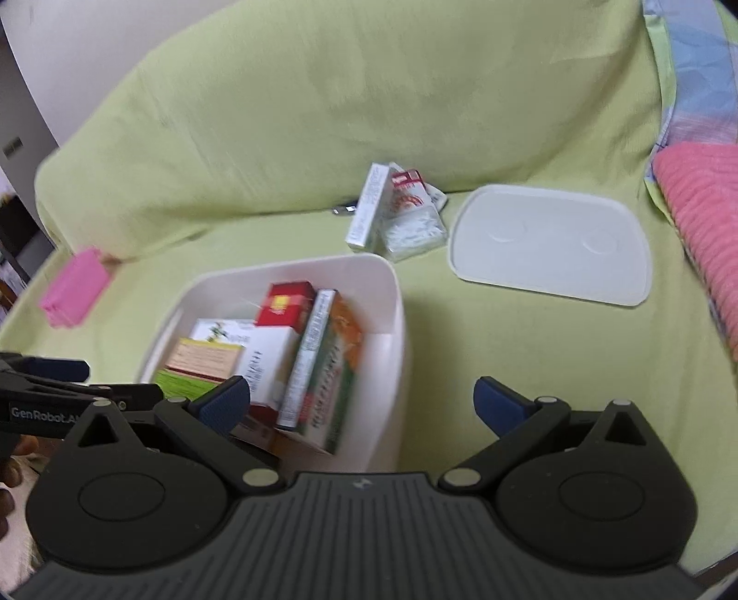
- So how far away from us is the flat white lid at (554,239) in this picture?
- 41 cm
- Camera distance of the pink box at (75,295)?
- 74 cm
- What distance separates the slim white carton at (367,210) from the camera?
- 44 cm
